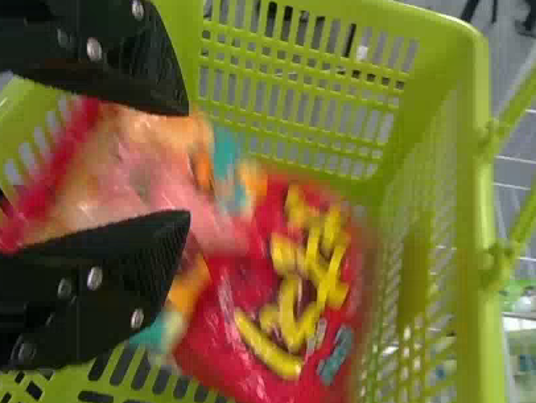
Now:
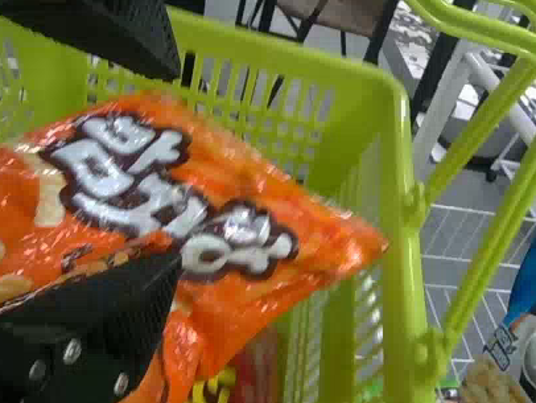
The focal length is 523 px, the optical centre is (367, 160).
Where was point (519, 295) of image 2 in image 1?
out of view
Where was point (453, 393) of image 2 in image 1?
out of view
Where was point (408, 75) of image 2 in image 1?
out of view
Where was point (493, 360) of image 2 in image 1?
out of view
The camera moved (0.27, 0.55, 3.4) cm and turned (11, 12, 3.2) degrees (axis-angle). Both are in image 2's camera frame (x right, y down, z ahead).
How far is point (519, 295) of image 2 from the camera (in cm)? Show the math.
Same point in image 1: out of view, so can't triangulate
Depth: about 48.7 cm
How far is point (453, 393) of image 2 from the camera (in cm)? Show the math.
Same point in image 1: out of view, so can't triangulate
Depth: about 74.6 cm
